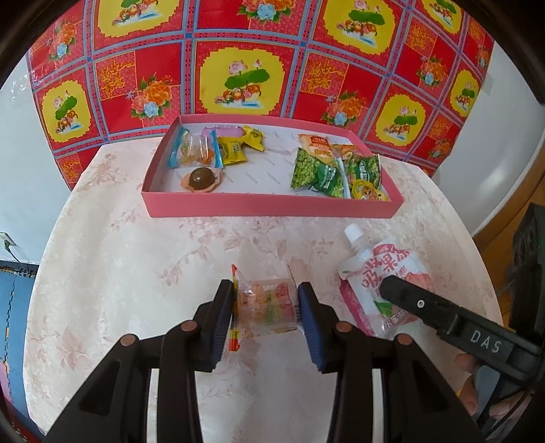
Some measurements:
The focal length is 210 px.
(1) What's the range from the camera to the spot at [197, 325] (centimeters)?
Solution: The spot at [197, 325] has a depth from the camera of 7.7 centimetres.
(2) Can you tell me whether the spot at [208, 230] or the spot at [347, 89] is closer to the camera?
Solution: When the spot at [208, 230] and the spot at [347, 89] are compared by distance to the camera, the closer is the spot at [208, 230].
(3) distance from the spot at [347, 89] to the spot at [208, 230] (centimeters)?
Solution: The Euclidean distance from the spot at [347, 89] to the spot at [208, 230] measures 28.9 centimetres.
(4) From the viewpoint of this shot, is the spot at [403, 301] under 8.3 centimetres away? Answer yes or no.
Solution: No
